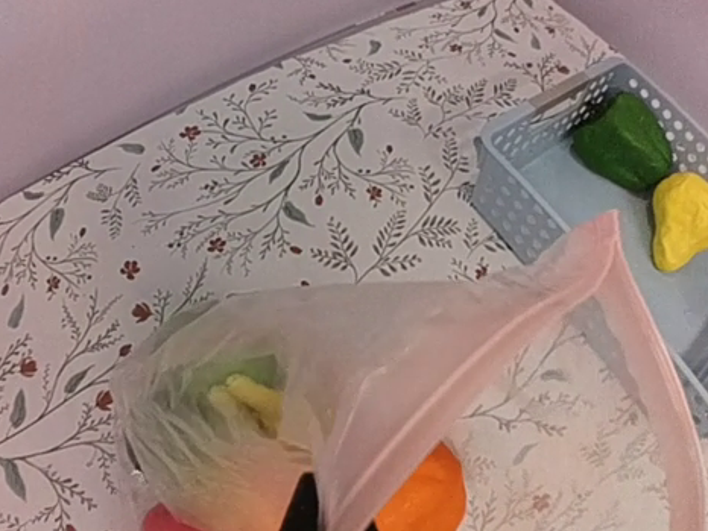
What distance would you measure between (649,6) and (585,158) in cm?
28.4

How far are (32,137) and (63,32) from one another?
109mm

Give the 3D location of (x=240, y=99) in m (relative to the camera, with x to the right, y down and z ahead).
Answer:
(-0.109, -0.161, 0.476)

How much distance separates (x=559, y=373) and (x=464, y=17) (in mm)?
419

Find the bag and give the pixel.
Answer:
[348,390]

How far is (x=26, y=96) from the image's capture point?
0.363m

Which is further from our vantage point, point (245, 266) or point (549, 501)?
point (245, 266)

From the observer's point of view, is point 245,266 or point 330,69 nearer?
point 245,266

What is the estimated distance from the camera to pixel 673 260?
1.296ft

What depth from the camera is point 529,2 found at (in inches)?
22.99

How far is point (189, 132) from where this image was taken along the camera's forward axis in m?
0.454

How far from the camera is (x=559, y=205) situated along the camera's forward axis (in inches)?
17.26

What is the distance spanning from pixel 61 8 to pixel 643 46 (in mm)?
663

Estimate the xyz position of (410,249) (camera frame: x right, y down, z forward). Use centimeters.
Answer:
(4.6, -1.3, 41.3)

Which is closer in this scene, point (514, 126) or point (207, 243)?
point (514, 126)

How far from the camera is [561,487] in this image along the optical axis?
333 mm

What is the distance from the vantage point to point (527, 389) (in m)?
0.366

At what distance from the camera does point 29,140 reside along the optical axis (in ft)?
1.309
